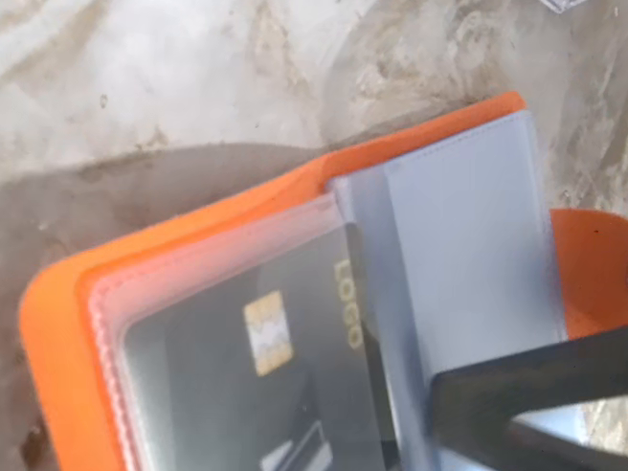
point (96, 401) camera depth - 3.2 inches
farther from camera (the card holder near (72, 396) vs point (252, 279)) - Point (252, 279)
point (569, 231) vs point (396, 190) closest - Point (396, 190)
